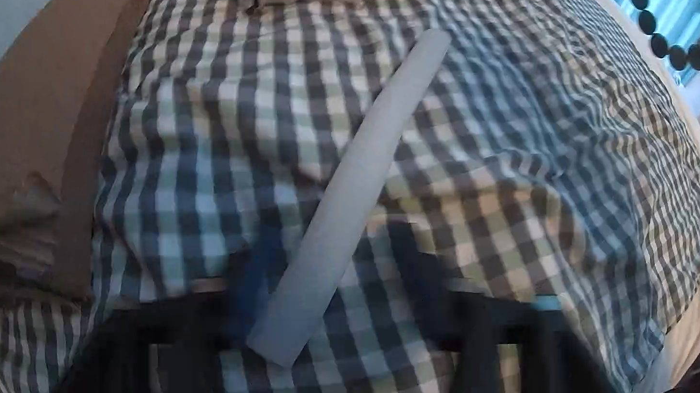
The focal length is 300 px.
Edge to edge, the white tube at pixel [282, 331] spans 0.8 inches.
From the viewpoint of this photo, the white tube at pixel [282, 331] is 3.7 inches away.
